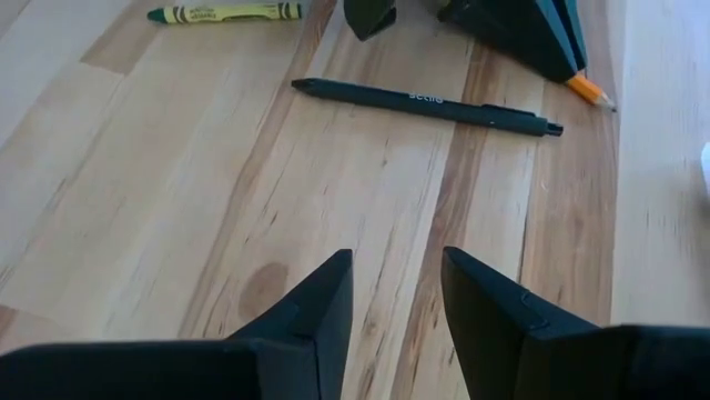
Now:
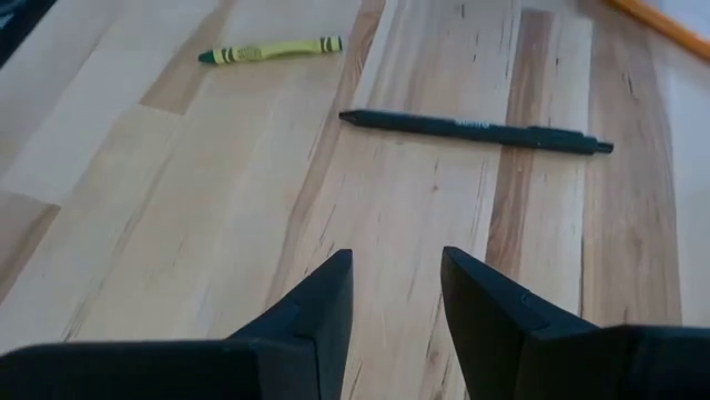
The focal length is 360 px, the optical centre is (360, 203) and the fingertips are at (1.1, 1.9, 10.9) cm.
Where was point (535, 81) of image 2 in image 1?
[494, 61]
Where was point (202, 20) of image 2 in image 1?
out of view
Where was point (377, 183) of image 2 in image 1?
[326, 154]
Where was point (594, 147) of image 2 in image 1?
[544, 129]
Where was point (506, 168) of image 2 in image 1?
[458, 145]
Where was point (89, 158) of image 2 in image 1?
[21, 115]
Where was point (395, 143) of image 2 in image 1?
[348, 115]
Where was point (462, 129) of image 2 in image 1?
[416, 105]
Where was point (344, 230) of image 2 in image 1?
[290, 200]
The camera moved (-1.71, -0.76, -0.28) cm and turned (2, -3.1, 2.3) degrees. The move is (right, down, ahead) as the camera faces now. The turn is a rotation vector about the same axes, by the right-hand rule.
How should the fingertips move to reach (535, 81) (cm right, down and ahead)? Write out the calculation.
Same point in image 1: (494, 61)
Lens distortion: small
Without the rotation = (494, 61) rotated by (-2, 3.1, -2.3) degrees = (509, 67)
Disparity in x = 509 - 535 = -26 px
Pixels from centre = 509 - 360 = 149 px
Depth = (focal length · move right - pixels from centre · move ahead) / disparity = (360 · (-1.71) - 149 · (-0.28)) / (-26) = (-615.6 - (-41.72)) / (-26) = -573.88 / (-26) = 22.1 cm
Right of the camera = (x - centre x) · depth / focal length = (535 - 360) · 22.1 / 360 = 10.7 cm
Down from the camera = (y - centre y) · depth / focal length = (81 - 203) · 22.1 / 360 = -7.5 cm
Offset = (right, down, depth) - fingertips = (10.7, -7.5, 22.1) - (1.1, 1.9, 10.9) = (9.6, -9.4, 11.2) cm
Between the fingers? no
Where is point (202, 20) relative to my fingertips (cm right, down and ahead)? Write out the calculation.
Same point in image 1: out of view, so can't triangulate
Estimated depth ≈ 24.2 cm
Right of the camera ≈ -10.8 cm
Down from the camera ≈ -12.4 cm
Offset = (right, down, depth) - fingertips = (-10.8, -12.4, 24.2) - (1.1, 1.9, 10.9) = (-11.9, -14.3, 13.3) cm
Between the fingers? no
